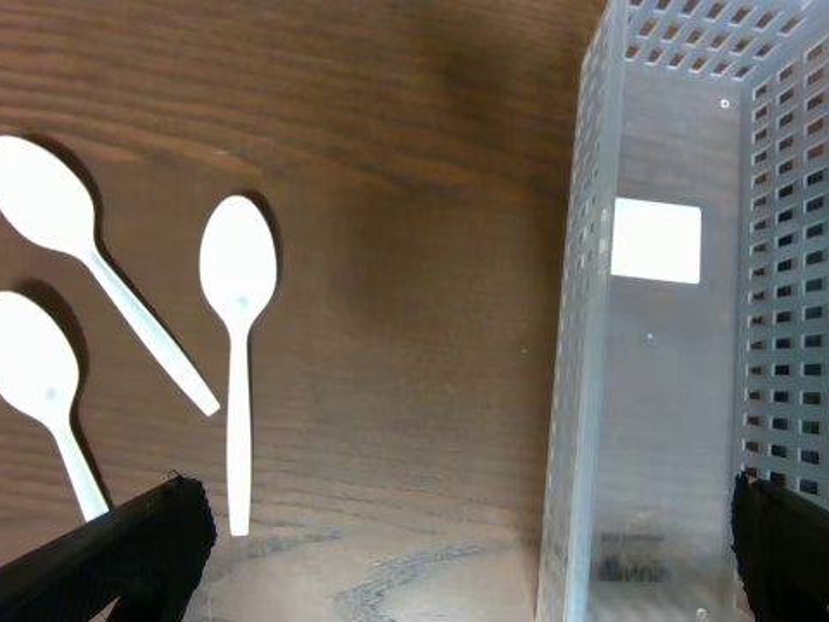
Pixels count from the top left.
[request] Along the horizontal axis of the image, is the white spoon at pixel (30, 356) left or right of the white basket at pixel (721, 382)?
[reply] left
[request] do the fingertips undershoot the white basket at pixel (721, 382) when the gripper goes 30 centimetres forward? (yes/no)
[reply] No.
